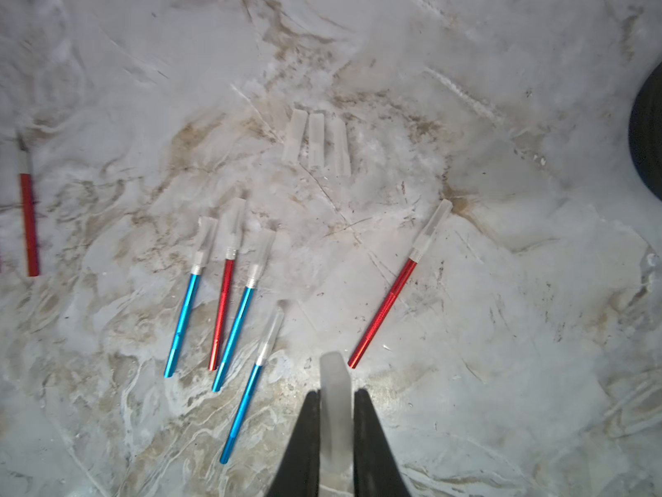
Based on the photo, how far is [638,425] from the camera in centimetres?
19.2

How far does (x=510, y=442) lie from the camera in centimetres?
20.9

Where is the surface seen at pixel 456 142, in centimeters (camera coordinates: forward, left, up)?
(20.7, -9.4, 7.4)

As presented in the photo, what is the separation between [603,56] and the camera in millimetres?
186

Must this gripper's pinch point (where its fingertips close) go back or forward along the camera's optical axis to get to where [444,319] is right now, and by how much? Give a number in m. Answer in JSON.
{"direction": "forward", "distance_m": 0.119}

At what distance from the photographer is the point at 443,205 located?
20.2 cm

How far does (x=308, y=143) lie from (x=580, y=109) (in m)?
0.197

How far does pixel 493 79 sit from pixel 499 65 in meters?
0.010

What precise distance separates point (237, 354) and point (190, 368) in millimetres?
50

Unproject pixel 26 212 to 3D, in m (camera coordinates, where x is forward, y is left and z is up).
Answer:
(0.283, 0.301, 0.033)

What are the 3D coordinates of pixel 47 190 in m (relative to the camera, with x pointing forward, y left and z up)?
(0.281, 0.280, 0.053)

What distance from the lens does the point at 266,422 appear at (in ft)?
0.809

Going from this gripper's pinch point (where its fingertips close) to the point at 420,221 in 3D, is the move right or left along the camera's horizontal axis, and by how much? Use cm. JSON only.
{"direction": "right", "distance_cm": 6.6}

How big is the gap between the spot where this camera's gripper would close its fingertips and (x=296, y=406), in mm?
167

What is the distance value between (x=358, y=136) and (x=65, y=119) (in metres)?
0.285

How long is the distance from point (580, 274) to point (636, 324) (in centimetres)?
4.8

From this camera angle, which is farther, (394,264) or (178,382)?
(178,382)

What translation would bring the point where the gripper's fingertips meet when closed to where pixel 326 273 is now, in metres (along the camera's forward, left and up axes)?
(0.135, 0.007, 0.031)

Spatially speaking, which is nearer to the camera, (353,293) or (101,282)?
(353,293)

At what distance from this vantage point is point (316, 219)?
23.0cm

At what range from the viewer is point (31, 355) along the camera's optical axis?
29.5 centimetres

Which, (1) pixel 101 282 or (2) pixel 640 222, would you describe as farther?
(1) pixel 101 282

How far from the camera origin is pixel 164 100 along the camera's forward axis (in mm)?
252

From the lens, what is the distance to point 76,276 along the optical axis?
0.915 feet

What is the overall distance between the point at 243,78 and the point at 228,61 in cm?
1.9
